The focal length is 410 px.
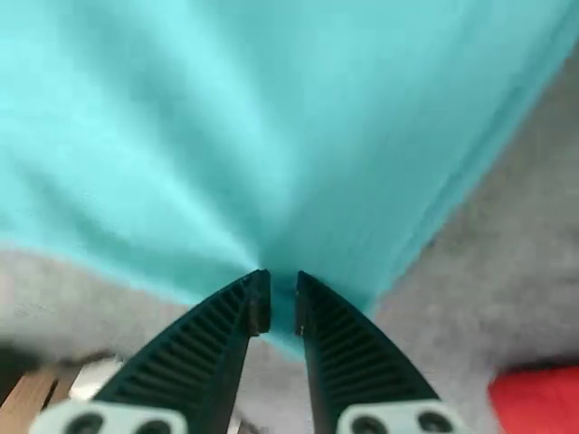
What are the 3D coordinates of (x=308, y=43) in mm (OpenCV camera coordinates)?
(2, -38, 91)

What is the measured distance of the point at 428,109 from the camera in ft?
0.308

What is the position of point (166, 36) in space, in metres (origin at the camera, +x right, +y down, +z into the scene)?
(-0.032, -0.044, 0.099)

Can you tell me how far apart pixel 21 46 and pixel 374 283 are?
0.120 metres

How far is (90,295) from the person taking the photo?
0.192 m

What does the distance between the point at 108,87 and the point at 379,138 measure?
74mm

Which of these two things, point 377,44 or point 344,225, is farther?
point 344,225

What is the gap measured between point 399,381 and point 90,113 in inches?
4.27

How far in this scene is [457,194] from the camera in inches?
4.19

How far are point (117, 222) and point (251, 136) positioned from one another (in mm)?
70

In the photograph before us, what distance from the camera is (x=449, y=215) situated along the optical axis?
0.112 meters

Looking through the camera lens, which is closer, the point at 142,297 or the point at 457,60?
the point at 457,60

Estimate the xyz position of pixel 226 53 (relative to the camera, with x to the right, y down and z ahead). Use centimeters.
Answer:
(-1.7, -3.9, 9.8)

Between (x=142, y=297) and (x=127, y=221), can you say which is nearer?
(x=127, y=221)

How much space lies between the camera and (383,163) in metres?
0.106

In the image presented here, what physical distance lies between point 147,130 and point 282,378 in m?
0.147

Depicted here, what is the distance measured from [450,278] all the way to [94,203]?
4.82 inches

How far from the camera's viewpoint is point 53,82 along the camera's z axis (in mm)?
113

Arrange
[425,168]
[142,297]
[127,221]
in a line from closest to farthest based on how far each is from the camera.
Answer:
[425,168] → [127,221] → [142,297]

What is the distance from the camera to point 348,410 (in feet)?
0.246

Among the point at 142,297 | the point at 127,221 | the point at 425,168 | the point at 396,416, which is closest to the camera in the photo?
the point at 396,416

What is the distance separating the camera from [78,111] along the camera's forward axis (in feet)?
0.390

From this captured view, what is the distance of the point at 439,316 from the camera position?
145 millimetres
